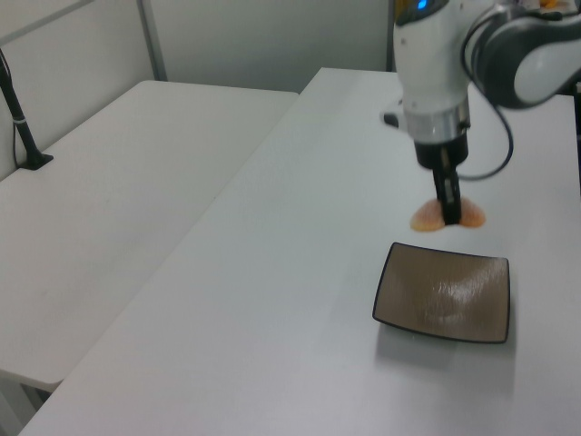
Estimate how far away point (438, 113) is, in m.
0.741
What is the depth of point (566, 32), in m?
0.625
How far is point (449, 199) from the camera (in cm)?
81.1
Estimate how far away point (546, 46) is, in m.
0.621
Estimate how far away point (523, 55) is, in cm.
62.3
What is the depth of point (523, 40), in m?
0.624
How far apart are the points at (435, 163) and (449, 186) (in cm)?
4.4
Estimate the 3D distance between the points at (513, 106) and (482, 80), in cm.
4.9
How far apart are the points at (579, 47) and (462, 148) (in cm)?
20.8
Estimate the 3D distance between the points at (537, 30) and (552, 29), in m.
0.020
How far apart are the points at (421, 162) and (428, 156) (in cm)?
2.1
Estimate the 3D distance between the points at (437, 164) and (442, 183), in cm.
3.3
